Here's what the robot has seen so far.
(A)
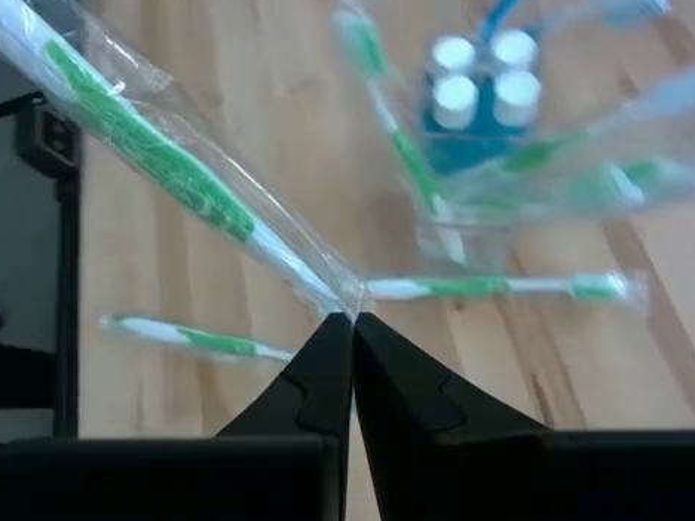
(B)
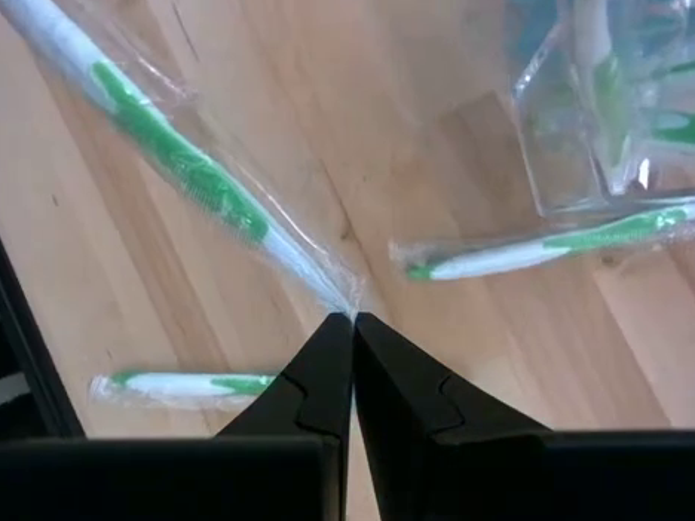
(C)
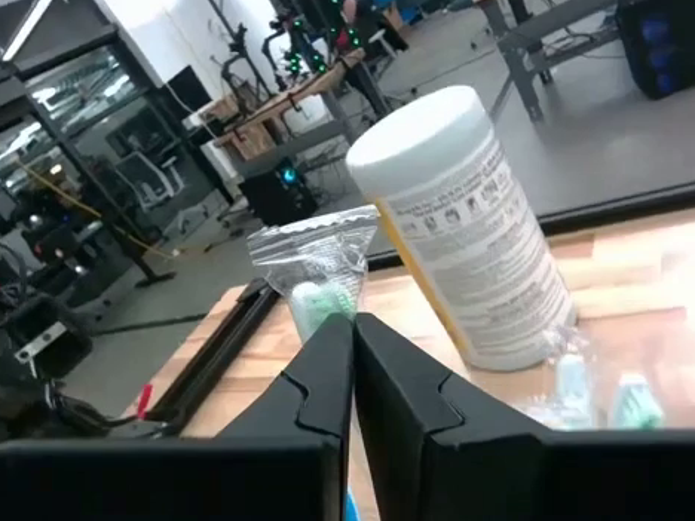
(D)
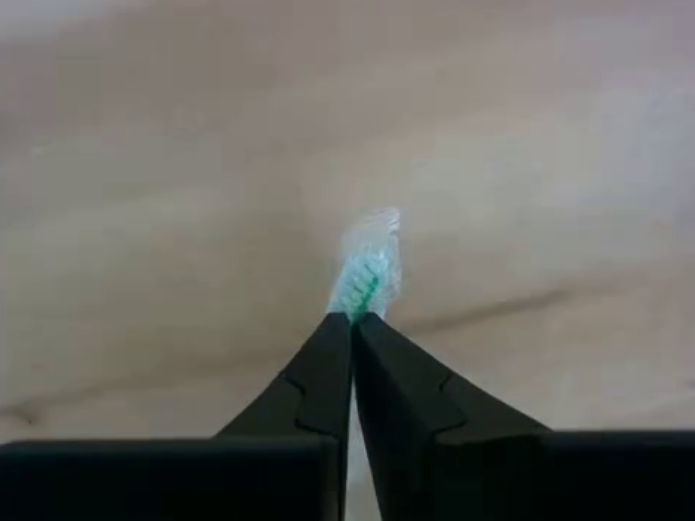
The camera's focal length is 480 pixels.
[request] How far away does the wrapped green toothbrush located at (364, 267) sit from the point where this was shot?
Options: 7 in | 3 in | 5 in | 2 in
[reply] 5 in
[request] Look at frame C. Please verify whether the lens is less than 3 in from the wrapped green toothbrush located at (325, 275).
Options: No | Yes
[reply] No
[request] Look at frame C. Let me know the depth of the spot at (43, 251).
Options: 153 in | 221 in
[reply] 153 in
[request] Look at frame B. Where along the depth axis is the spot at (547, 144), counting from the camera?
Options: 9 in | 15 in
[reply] 9 in
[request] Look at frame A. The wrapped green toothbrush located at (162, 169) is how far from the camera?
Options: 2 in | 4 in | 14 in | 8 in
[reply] 4 in
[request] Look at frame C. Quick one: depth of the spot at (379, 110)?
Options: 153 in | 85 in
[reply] 153 in
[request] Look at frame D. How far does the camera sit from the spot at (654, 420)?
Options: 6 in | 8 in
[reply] 6 in
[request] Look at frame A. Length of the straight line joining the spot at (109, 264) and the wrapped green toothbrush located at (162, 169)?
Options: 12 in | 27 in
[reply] 12 in
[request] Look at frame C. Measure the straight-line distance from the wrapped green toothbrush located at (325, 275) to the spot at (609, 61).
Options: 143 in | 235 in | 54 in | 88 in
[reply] 143 in
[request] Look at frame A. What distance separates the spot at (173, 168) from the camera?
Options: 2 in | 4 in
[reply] 4 in
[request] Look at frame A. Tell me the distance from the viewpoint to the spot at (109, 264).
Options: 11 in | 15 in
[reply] 15 in
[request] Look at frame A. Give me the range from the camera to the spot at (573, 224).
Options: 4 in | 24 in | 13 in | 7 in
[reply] 13 in
